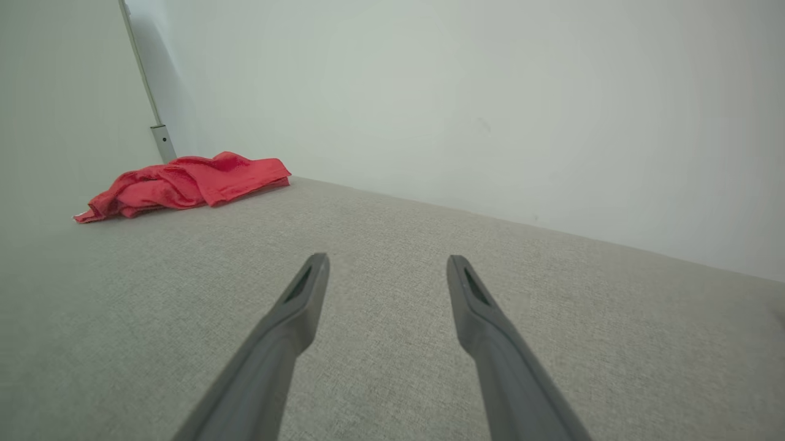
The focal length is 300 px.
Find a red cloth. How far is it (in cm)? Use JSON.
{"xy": [184, 184], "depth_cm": 39.8}
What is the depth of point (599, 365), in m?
0.186
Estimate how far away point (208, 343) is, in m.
0.211
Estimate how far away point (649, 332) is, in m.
0.211
